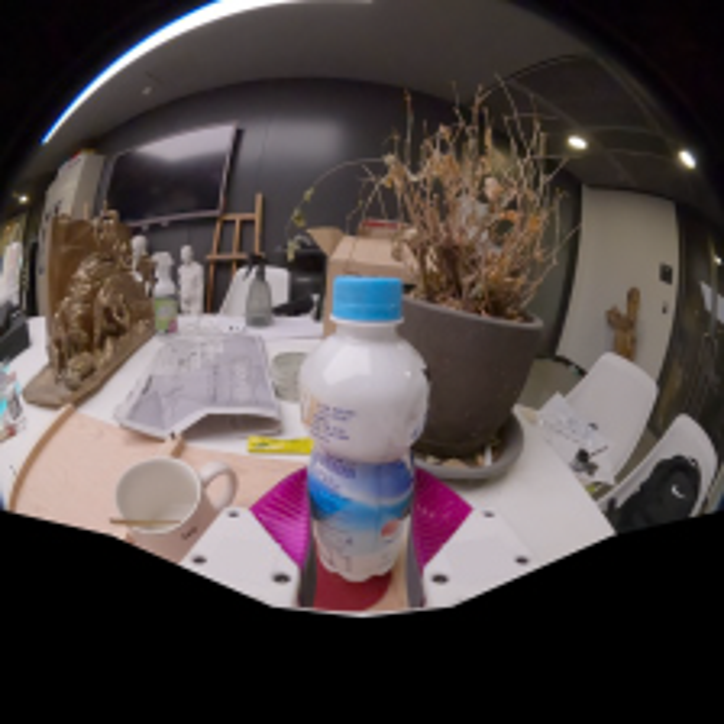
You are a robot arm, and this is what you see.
**Question:** Is the surface at (408, 499) less than 60 millimetres out from the lens?
(A) Yes (B) No
**Answer:** B

**Question:** Now find how far the surface at (408, 499) is from the surface at (457, 347).
(A) 97 millimetres (B) 180 millimetres
**Answer:** B

**Question:** The surface at (389, 318) is how far from the camera?
(A) 106 millimetres (B) 68 millimetres
**Answer:** A

**Question:** Which is closer to the camera if you compare the surface at (340, 479) and the surface at (366, 234)?
(A) the surface at (366, 234) (B) the surface at (340, 479)
**Answer:** B

